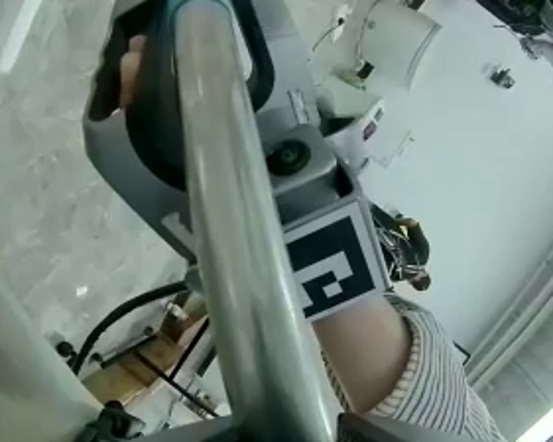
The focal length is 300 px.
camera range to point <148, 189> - 99 mm
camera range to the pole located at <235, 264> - 91 mm
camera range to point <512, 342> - 2127 mm
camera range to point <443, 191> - 2475 mm
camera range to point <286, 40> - 115 mm
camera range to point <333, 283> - 128 mm
